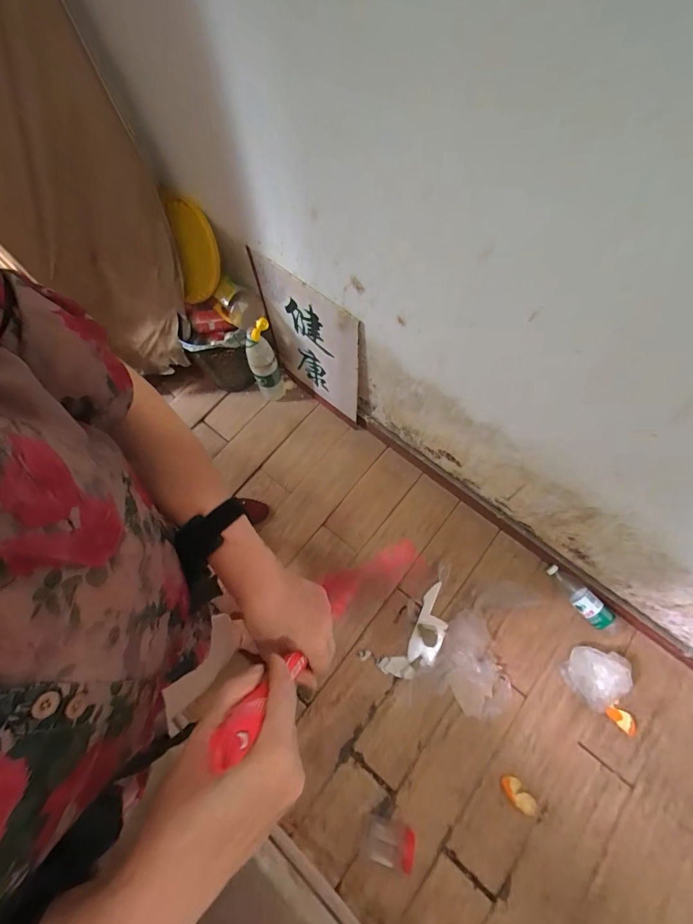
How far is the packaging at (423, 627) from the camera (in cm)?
108.4
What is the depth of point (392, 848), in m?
0.845
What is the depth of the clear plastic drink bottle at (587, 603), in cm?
106.0
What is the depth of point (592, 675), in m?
0.973
